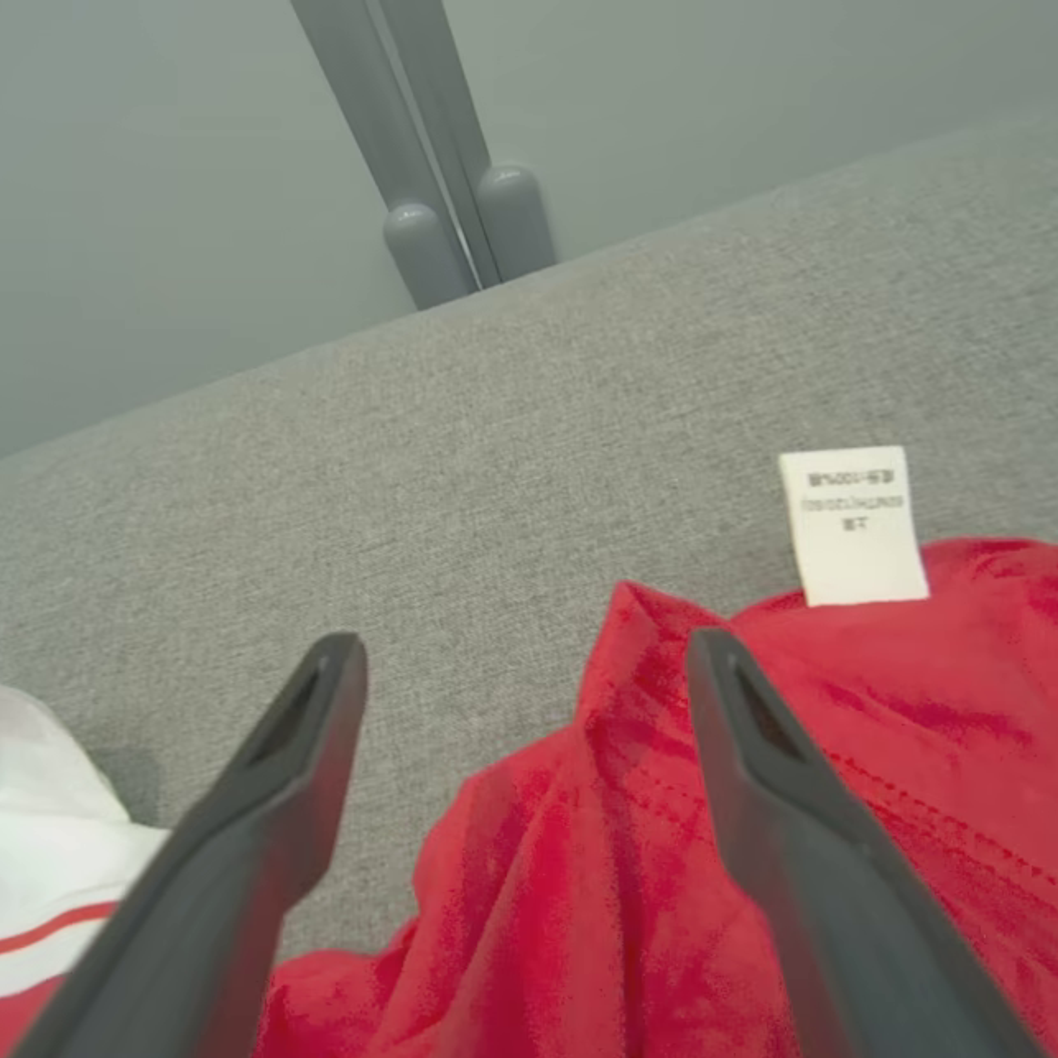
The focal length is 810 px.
1. How wide is the white care label near (848, 482), for grasping purposes? No need to be exact.
approx. 25 mm
2. how far away is the white care label near (848, 482) from the garment near (555, 1042)
No need to be exact.
approx. 116 mm
3. Distance of the white care label near (848, 482) from the lens? No need to be exact.
approx. 161 mm
